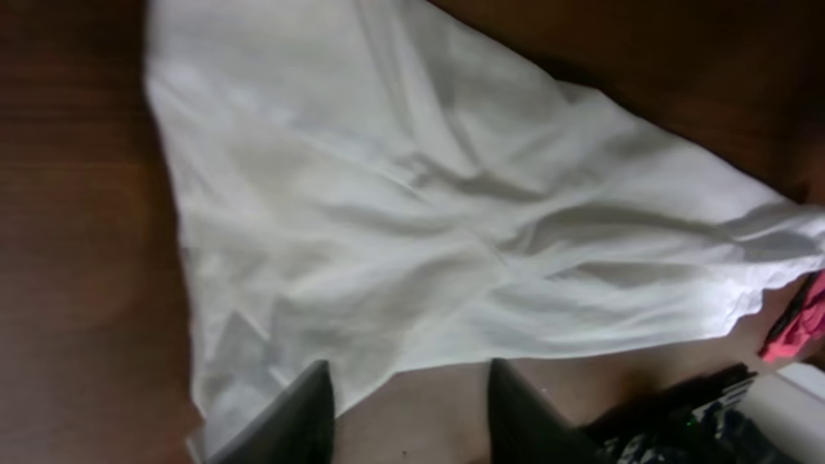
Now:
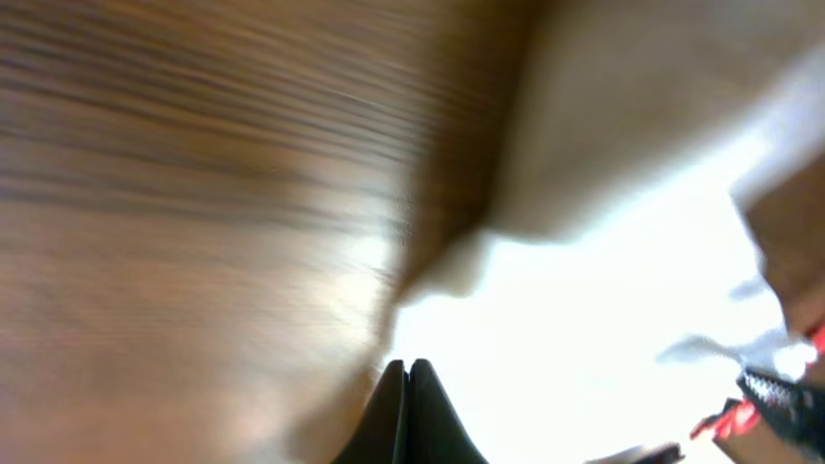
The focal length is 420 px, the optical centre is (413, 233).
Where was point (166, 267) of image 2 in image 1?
out of view
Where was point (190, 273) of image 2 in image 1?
out of view
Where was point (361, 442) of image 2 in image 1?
on the gripper
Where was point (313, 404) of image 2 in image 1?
[122, 283]
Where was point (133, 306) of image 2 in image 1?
out of view
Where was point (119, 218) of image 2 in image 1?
out of view
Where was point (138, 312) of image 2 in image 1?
out of view
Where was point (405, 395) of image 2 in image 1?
on the gripper
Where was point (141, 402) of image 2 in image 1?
out of view
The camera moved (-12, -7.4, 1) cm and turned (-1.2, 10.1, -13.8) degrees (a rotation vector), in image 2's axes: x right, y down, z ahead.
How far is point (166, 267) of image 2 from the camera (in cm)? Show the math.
Same point in image 1: out of view, so can't triangulate
Depth ≈ 9.0 cm
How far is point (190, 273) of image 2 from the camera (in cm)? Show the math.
Same point in image 1: out of view, so can't triangulate
Depth ≈ 9.3 cm
